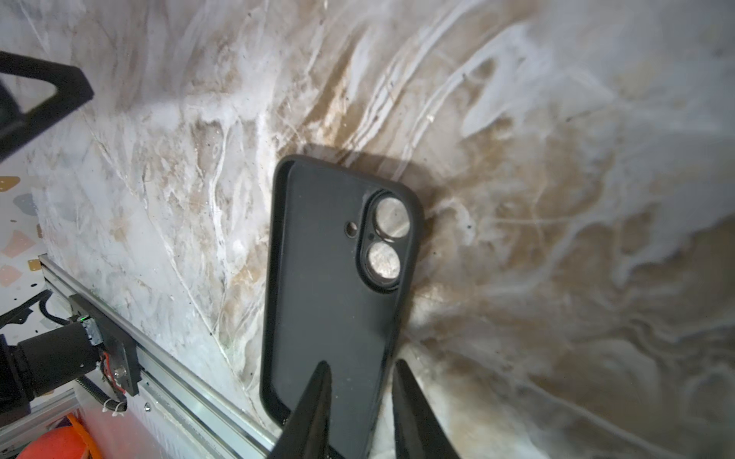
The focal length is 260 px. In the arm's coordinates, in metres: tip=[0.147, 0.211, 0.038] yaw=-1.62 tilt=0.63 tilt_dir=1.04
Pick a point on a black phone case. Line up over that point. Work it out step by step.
Black phone case: at (333, 313)
Where the gripper would land: (387, 341)
Offset right in the picture ≈ -0.030 m
Offset up in the picture ≈ 0.005 m
Picture right, in the arm's axes = (cos(yaw), sin(yaw)) = (cos(-1.62), sin(-1.62)) = (-0.049, -0.999)
Picture up, in the arm's axes = (-sin(yaw), cos(yaw)) = (0.999, -0.049)
Move = offset right · picture right + offset up · picture up = -0.030 · (-0.049, -0.999) + 0.005 · (0.999, -0.049) = (0.006, 0.030) m
New position = tip + move = (0.147, 0.211) + (0.006, 0.030) = (0.153, 0.241) m
Distance to move = √(0.006² + 0.030²) = 0.031 m
Lined up before moving (within 0.02 m)? 0.031 ≥ 0.02, so no
